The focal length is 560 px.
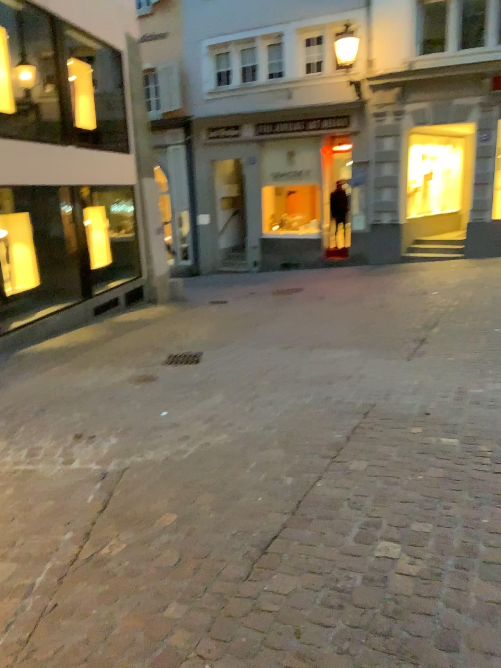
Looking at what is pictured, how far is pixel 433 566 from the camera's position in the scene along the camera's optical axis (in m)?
2.06

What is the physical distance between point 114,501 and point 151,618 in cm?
97

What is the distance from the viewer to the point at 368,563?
212 centimetres

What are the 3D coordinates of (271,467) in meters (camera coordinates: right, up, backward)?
(0.12, -0.78, -3.10)

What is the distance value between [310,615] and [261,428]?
186 centimetres

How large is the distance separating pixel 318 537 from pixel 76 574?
1.02m

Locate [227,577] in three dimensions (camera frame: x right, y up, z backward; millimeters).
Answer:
(-87, -974, -2164)

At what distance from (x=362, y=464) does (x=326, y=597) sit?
1.09 m

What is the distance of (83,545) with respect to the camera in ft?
8.18

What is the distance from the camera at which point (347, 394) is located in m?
4.18

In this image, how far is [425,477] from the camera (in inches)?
108

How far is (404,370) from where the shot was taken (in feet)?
15.1

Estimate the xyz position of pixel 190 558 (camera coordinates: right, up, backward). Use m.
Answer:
(-0.25, -0.97, -2.32)

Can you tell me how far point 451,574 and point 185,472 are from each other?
62.5 inches

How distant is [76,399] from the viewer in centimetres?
467

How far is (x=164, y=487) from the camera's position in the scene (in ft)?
9.77

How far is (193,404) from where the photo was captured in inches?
172
